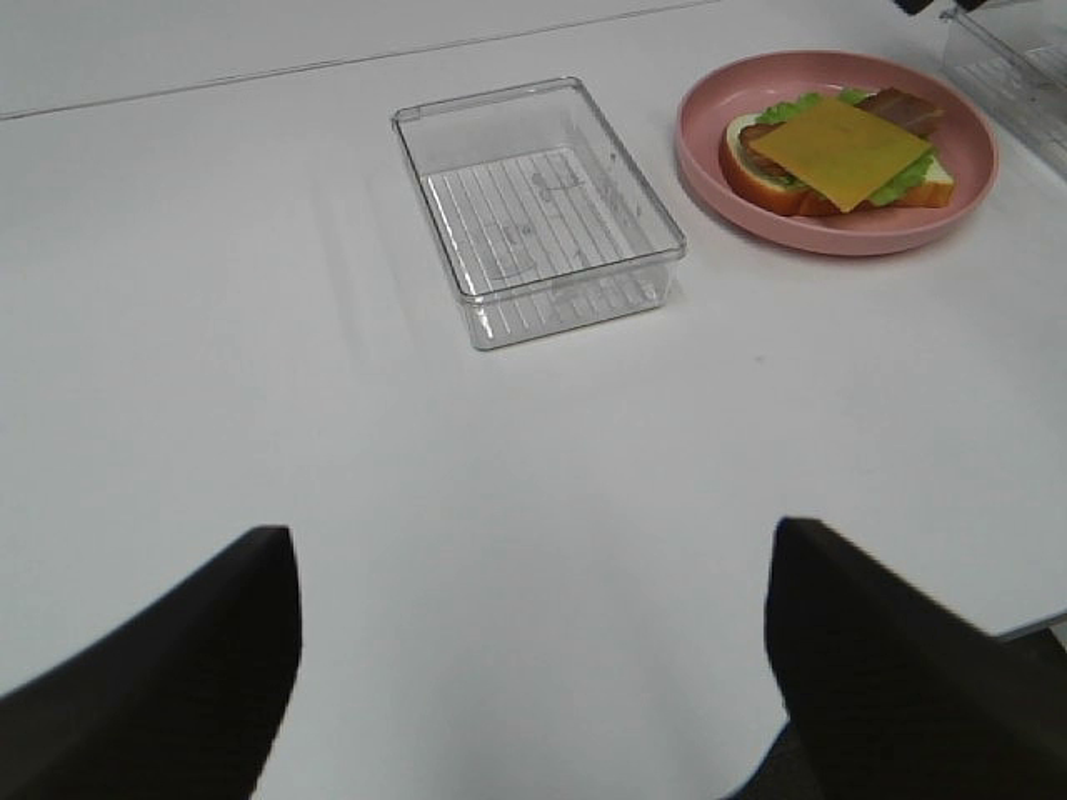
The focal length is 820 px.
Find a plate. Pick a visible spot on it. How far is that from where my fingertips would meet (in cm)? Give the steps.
Where the fingertips would meet: at (530, 579), depth ≈ 12.1 cm
Plate: at (751, 84), depth ≈ 62.5 cm
Forward = object depth - fingertip depth = 62.5 - 12.1 = 50.4 cm
Right of the fingertips ≈ 16.6 cm
Down from the fingertips ≈ -24.3 cm
Total distance = sqrt(forward^2 + right^2 + down^2) = sqrt(50.4^2 + 16.6^2 + (-24.3)^2) = 58.4 cm
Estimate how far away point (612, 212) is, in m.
0.55
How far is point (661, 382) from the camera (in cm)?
45.8
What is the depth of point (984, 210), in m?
0.55
